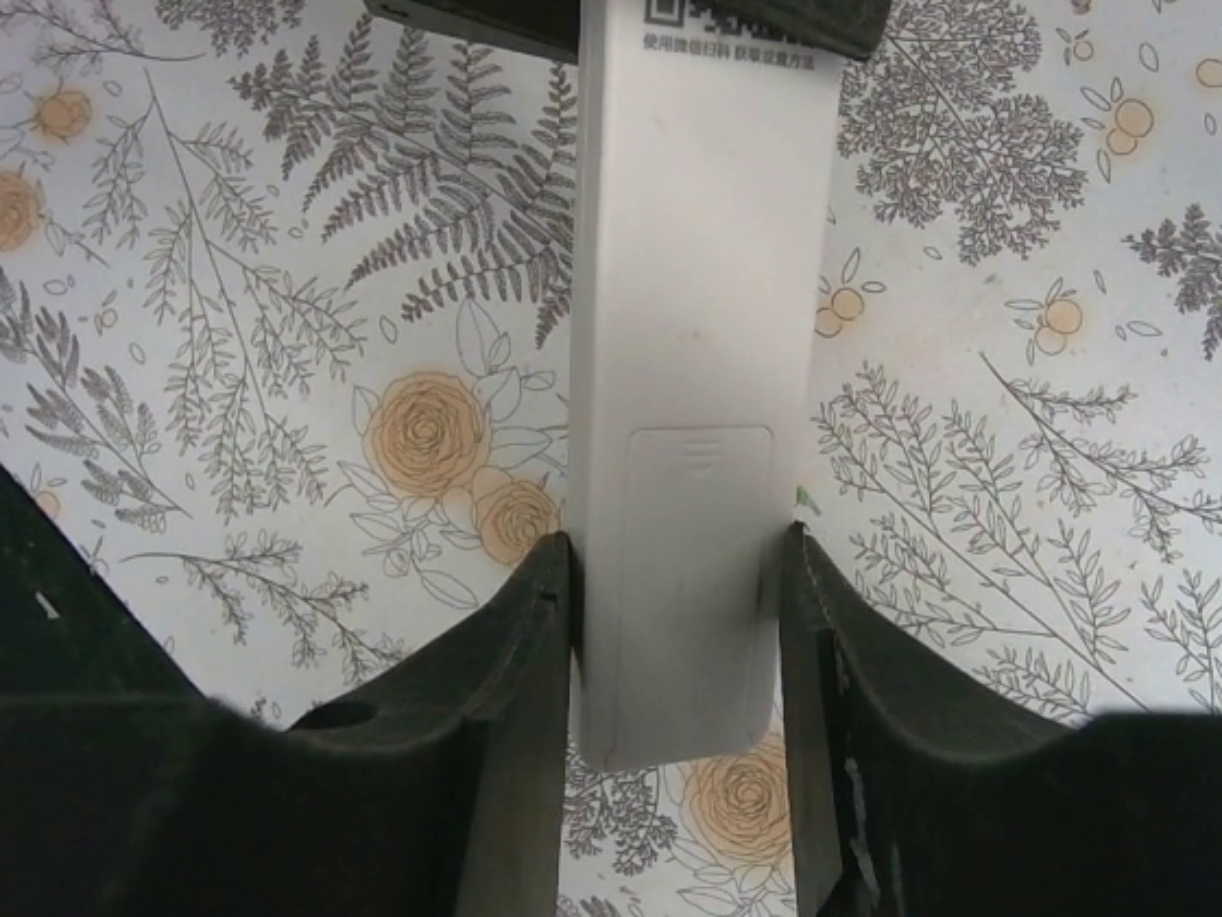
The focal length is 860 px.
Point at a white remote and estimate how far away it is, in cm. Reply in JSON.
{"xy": [708, 114], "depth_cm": 11.7}
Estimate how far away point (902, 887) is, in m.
0.063
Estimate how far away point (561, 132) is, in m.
0.265
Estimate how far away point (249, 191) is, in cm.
28.0
